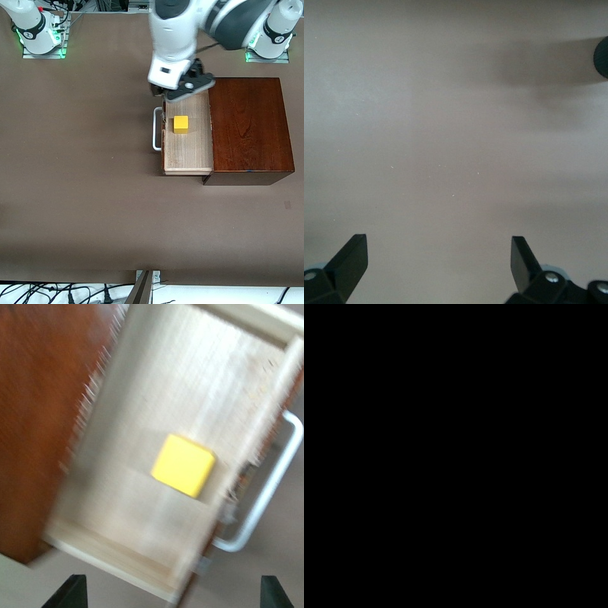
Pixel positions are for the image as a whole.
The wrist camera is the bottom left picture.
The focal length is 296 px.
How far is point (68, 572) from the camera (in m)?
0.532
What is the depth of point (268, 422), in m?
0.279
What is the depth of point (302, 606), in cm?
48.4
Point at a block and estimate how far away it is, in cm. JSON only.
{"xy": [183, 465], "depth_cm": 30.3}
